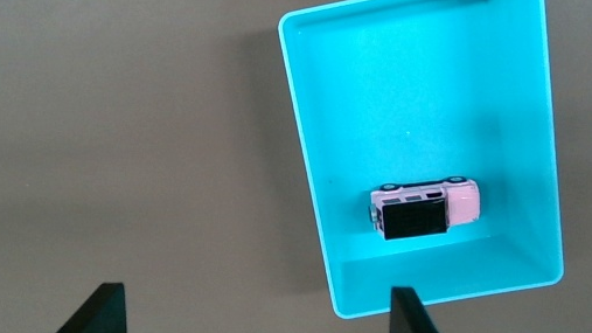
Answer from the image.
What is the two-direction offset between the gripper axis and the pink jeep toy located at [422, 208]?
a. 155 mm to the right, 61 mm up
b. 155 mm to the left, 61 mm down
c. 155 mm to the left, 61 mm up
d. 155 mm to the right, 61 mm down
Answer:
d
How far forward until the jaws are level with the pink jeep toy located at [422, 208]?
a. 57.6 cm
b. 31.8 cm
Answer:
b
